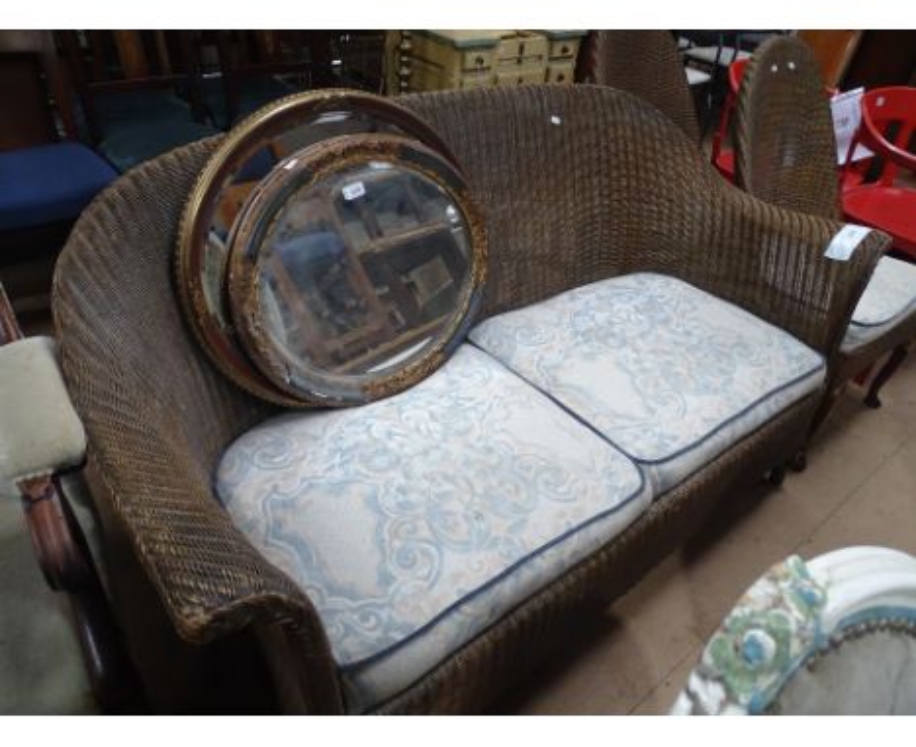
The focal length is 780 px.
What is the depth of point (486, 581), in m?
1.025
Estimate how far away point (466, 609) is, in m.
1.004
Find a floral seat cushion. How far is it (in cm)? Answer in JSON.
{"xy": [425, 513], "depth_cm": 107.7}
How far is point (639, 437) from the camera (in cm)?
124.6
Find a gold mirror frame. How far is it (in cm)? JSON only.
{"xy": [210, 202], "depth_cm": 108.0}
